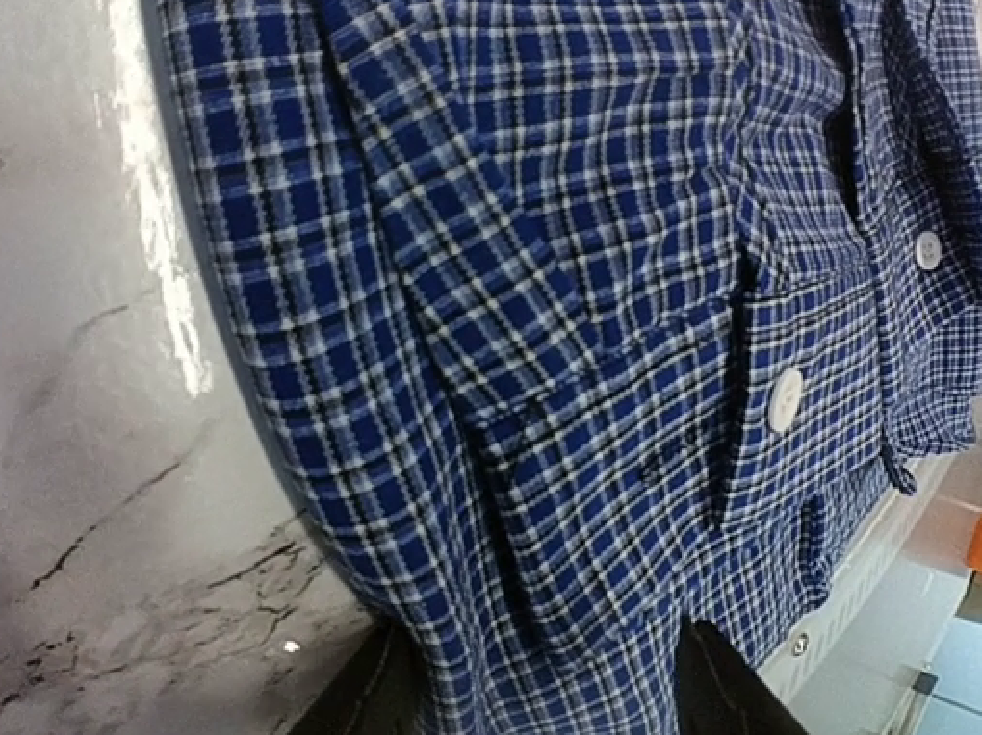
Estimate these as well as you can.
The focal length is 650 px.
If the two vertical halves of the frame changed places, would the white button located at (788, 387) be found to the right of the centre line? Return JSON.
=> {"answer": "no"}
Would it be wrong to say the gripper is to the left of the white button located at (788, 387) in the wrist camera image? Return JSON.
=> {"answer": "no"}
